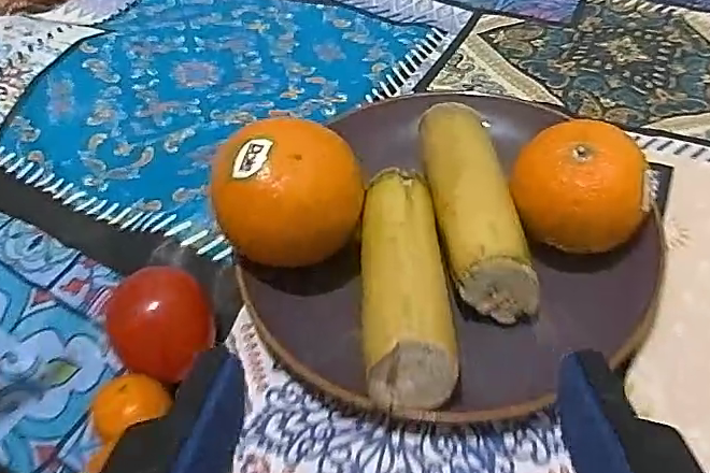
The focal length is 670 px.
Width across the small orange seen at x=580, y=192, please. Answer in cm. 6.0 cm
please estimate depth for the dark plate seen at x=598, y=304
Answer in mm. 277 mm
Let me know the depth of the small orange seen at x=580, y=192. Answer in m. 0.274 m
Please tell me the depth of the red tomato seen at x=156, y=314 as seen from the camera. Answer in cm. 25.3 cm
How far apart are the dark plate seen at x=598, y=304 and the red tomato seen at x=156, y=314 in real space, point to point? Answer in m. 0.185 m
